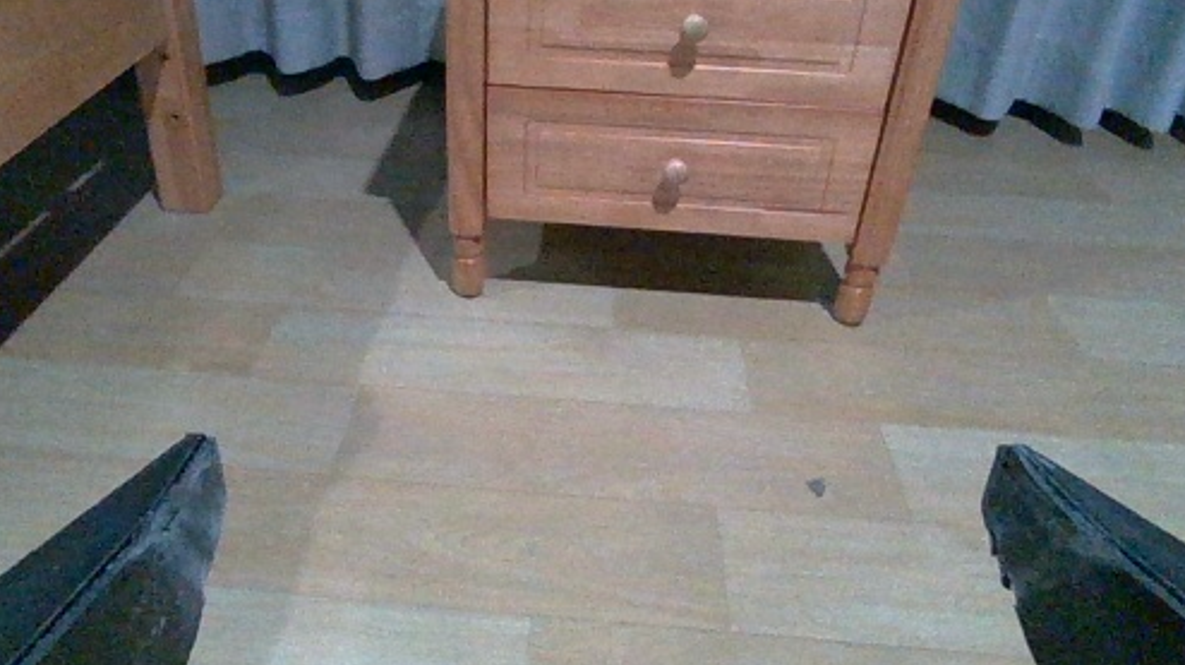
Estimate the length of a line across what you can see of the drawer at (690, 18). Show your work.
Physical size: about 35.4 cm
Edge pixels: (491, 7), (903, 30)
Size in the image = sqrt((903 - 491)^2 + (30 - 7)^2) = 413 px
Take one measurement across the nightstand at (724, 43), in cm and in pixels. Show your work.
Physical size: about 42.9 cm
Edge pixels: (446, 22), (941, 60)
Size in the image = sqrt((941 - 446)^2 + (60 - 22)^2) = 496 px
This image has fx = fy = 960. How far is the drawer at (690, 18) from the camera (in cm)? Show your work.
Depth = focal length * physical size / size in the image = 960 * 35.4 / 413 = 82.3 cm
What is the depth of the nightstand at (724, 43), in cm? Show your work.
Depth = focal length * physical size / size in the image = 960 * 42.9 / 496 = 83.0 cm
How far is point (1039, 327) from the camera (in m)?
1.00
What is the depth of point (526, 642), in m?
0.66
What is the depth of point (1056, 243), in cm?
115.3
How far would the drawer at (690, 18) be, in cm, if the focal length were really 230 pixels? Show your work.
Depth = focal length * physical size / size in the image = 230 * 35.4 / 413 = 19.7 cm
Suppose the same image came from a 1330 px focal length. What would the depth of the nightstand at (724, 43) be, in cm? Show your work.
Depth = focal length * physical size / size in the image = 1330 * 42.9 / 496 = 115.0 cm
